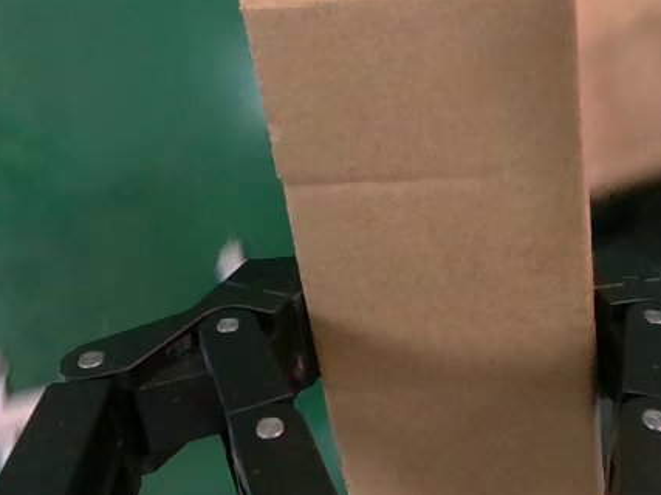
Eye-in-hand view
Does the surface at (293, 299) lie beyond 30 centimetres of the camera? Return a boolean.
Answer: false
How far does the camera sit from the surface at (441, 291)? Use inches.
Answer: 5.1 inches
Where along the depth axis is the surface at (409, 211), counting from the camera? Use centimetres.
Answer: 12.4 centimetres
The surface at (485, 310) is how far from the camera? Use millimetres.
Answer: 128 millimetres
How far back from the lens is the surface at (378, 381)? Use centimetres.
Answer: 14.1 centimetres
